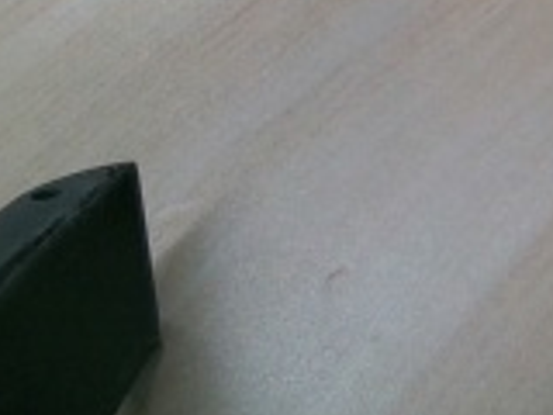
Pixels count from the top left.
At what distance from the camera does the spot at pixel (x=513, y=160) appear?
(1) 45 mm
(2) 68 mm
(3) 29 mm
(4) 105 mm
(4) 105 mm
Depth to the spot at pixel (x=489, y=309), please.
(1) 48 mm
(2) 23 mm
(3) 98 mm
(3) 98 mm
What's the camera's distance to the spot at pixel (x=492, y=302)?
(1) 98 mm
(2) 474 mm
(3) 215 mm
(1) 98 mm
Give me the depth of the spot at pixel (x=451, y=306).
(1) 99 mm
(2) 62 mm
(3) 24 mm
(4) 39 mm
(1) 99 mm
